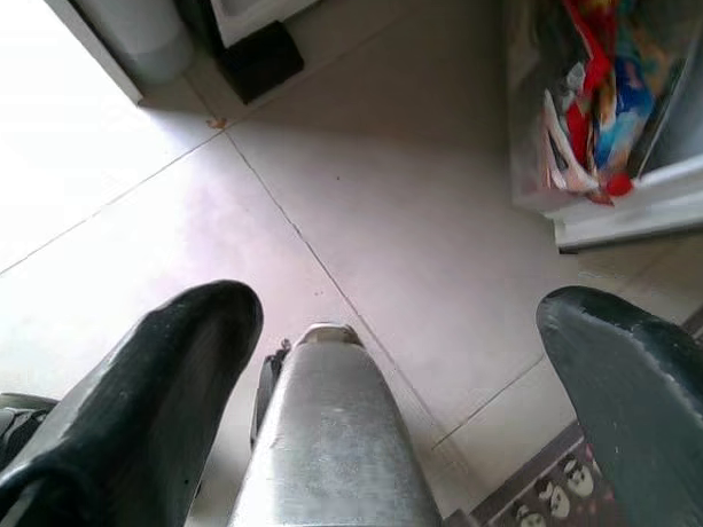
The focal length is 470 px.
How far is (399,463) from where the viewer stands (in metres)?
0.146

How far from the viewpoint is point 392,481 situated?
0.487 feet

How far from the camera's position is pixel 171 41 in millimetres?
607

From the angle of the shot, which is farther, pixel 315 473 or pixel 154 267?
pixel 154 267

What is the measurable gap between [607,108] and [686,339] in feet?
1.583

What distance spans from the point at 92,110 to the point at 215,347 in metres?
0.733

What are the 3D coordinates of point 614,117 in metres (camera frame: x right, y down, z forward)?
(0.269, -0.150, 0.463)

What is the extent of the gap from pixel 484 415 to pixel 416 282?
230 mm

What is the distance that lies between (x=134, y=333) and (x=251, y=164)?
25.58 inches

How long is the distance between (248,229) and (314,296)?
14.0 cm

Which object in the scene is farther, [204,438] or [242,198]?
[242,198]

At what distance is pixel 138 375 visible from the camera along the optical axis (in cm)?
6.3

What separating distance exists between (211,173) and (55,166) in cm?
22.2

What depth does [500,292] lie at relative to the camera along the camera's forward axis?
72.8cm

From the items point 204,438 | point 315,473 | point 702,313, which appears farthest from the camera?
point 702,313

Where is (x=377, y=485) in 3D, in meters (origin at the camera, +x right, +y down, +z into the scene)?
(0.007, 0.062, 0.128)

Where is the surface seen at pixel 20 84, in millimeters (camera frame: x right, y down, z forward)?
(-480, -260, 667)

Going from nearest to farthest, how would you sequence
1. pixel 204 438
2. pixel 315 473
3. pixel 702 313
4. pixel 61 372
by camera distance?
pixel 204 438 < pixel 315 473 < pixel 61 372 < pixel 702 313

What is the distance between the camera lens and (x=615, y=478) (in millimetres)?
81

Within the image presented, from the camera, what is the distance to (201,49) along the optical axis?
683 mm

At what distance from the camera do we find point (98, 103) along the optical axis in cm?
67.5

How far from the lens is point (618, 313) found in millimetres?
77
